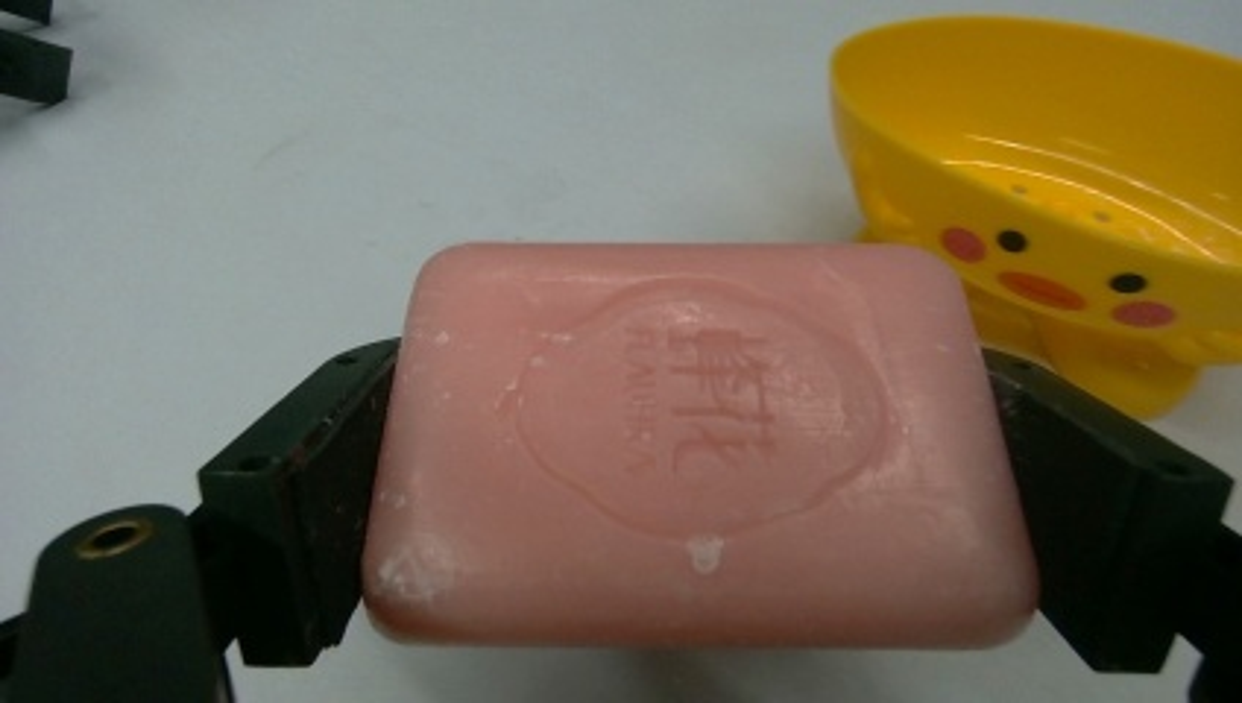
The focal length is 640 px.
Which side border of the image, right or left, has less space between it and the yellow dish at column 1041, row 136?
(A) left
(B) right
B

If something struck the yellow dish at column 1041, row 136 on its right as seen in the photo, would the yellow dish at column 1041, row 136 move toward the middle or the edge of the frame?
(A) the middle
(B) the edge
A

